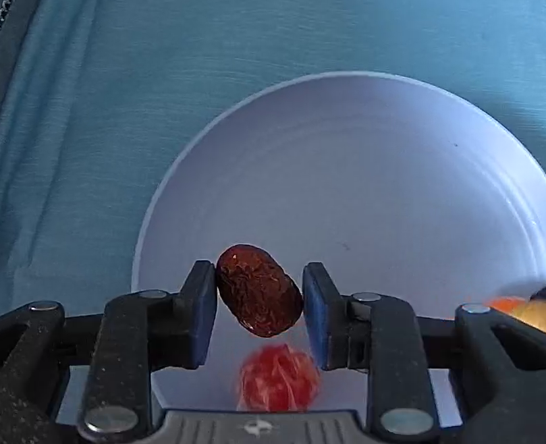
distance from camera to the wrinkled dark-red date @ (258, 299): 5.4 in
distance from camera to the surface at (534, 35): 11.0 in
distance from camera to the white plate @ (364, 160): 9.3 in
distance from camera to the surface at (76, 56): 10.2 in
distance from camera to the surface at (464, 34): 10.9 in
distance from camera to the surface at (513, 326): 3.5 in
